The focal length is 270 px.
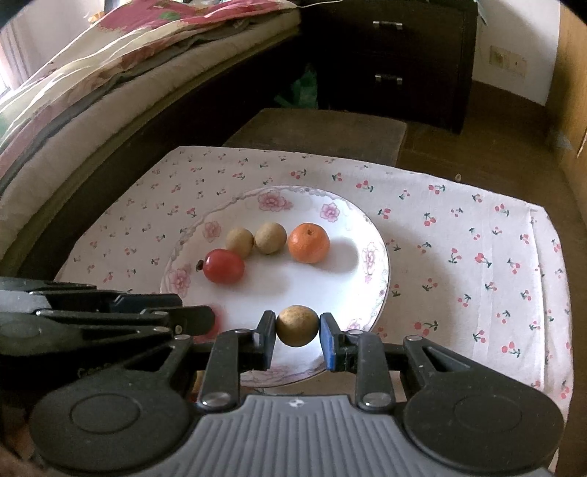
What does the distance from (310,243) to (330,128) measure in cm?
26.6

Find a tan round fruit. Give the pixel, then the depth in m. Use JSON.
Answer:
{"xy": [296, 326], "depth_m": 0.133}

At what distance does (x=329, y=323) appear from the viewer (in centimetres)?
12.3

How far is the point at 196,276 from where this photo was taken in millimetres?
237

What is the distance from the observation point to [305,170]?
1.042ft

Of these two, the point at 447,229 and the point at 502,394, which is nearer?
the point at 502,394

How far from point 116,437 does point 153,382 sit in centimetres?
2.2

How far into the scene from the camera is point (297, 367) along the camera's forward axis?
0.17m

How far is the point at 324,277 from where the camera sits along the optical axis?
22.7cm

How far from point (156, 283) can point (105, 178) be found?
9.19 inches

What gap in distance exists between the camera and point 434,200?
261mm

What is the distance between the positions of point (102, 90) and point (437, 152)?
34.84 inches

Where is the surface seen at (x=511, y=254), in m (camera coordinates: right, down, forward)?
(0.212, 0.000, 0.208)

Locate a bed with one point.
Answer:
(92, 73)

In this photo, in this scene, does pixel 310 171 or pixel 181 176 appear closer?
pixel 310 171

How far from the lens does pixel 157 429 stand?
0.139 ft

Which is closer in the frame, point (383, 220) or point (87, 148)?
point (383, 220)

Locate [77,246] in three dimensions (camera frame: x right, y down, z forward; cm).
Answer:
(-31.1, -1.1, 29.9)

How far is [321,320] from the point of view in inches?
5.23

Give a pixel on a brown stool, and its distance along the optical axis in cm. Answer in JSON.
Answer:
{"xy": [316, 128], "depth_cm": 40.6}
